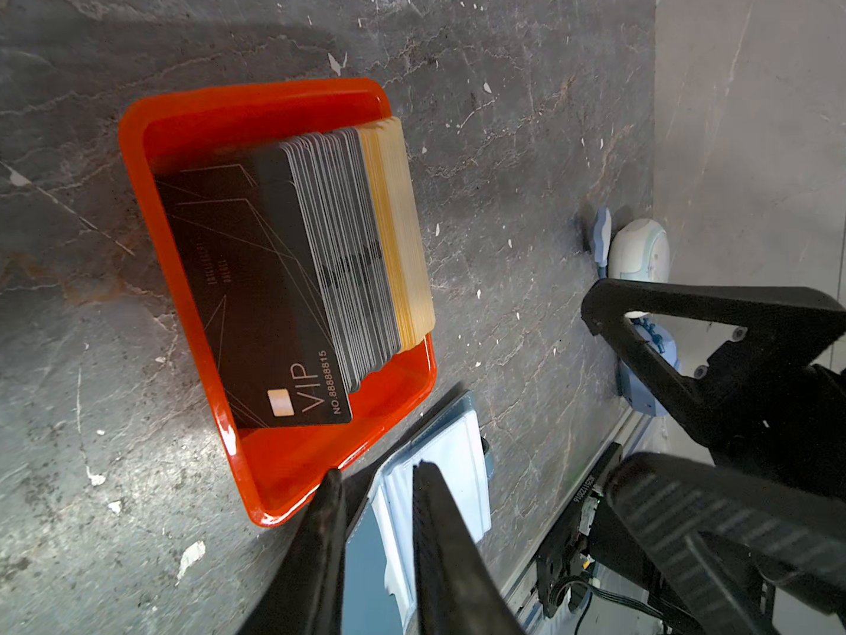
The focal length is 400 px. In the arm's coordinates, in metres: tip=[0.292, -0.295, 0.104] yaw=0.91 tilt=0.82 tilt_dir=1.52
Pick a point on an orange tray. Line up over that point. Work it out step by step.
Orange tray: pixel (180, 130)
Spot straight below the gripper: (243, 402)
Offset right in the picture ≈ -0.027 m
Offset up in the picture ≈ 0.087 m
Picture right, in the arm's axes = (cos(yaw), sin(yaw)) = (cos(0.91), sin(0.91)) = (0.614, 0.790)
Picture up, in the arm's axes = (-sin(yaw), cos(yaw)) = (-0.790, 0.614)
Move = offset right × picture right + offset up × picture up = -0.027 × (0.614, 0.790) + 0.087 × (-0.790, 0.614) = (-0.085, 0.032) m
Target = tip + move = (0.292, -0.295) + (-0.085, 0.032) = (0.207, -0.263) m
Length of the move = √((-0.085)² + 0.032²) = 0.091 m
Lined up to begin with (within 0.02 m)? 0.091 ≥ 0.02, so no
